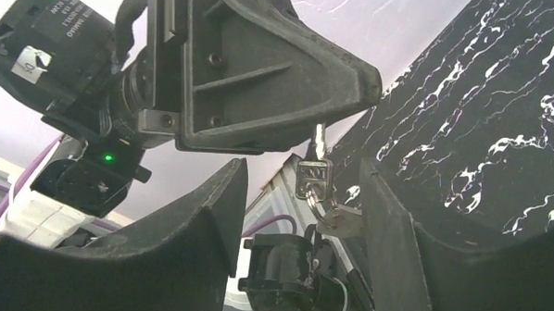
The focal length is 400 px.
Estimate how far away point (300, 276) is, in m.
0.424
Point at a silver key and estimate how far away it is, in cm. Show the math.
Location: (342, 226)
Opposite edges: (339, 205), (339, 238)
Apparent span = 238 − 205 = 33 px
Physical span ≈ 1.3 cm
Depth = focal length × physical span / apparent span = 400 × 1.3 / 33 = 15.8 cm
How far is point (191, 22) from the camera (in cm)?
18.3
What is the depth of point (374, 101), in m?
0.138
